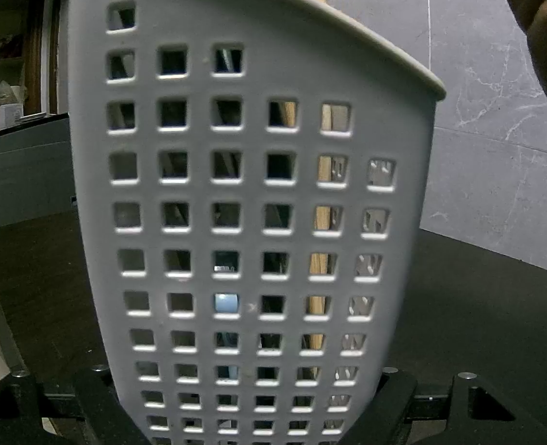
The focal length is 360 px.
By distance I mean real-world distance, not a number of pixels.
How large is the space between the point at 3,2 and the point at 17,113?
2.170 ft

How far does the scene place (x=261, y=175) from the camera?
64mm

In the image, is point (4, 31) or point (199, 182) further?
point (4, 31)

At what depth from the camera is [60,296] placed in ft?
0.787

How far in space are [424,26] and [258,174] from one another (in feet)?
1.590

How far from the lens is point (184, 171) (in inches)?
2.53

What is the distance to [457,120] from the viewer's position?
0.417m

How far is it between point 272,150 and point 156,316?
0.040 meters

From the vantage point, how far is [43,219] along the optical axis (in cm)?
40.7

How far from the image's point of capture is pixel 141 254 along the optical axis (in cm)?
6.8

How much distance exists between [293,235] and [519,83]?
0.454 meters

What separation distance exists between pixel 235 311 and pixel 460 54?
475mm

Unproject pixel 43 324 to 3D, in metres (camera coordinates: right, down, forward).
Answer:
(-0.157, 0.066, 0.203)

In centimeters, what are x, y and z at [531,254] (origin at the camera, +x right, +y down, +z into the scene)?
(33.5, 2.9, 37.7)

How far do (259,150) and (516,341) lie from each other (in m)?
0.263

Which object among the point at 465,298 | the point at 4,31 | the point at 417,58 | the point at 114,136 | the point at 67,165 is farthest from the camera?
the point at 4,31

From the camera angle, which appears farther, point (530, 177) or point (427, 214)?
point (427, 214)

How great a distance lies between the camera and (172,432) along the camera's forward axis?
0.079 meters

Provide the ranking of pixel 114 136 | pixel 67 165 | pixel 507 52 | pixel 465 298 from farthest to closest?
pixel 67 165, pixel 507 52, pixel 465 298, pixel 114 136

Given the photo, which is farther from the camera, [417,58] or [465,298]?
[417,58]

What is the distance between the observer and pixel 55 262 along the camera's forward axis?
0.294 m

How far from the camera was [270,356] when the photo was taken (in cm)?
7.5

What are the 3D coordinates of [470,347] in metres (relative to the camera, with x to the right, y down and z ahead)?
(0.139, 0.081, 0.212)
